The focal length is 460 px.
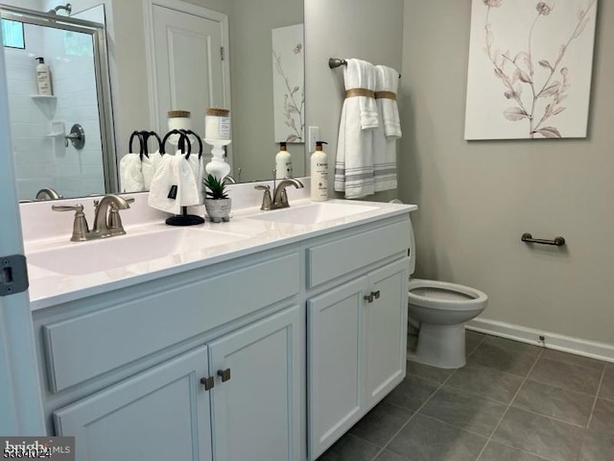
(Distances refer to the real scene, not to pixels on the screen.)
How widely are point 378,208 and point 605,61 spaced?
4.76ft

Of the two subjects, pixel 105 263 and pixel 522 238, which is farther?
pixel 522 238

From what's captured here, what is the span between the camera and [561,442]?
5.94ft

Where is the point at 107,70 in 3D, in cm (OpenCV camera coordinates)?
(-63, -51, 147)

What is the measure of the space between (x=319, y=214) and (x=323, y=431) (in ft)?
3.08

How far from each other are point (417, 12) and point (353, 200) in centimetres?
129

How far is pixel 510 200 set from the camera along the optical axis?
2.66 m

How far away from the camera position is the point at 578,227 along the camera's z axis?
2.48 m

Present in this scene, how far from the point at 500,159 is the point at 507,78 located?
0.45 meters

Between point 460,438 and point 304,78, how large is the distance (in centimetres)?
172

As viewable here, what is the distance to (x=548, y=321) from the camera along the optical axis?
2.65 metres

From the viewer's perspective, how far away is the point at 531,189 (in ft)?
8.48

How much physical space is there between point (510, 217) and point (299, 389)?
1.79 meters

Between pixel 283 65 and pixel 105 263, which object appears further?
pixel 283 65

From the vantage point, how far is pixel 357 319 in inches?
67.9

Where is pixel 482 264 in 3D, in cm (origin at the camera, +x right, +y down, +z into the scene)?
(107, 21, 281)

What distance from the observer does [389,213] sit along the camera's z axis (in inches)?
72.8

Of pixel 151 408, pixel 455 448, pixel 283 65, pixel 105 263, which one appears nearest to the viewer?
pixel 151 408

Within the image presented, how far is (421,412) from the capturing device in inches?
79.8

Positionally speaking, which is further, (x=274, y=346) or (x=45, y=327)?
(x=274, y=346)

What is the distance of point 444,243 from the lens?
2.93m

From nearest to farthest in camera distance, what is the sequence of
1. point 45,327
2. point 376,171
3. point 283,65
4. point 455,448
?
point 45,327, point 455,448, point 283,65, point 376,171

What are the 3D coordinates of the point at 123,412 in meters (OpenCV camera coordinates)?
(-0.38, 0.38, 0.96)
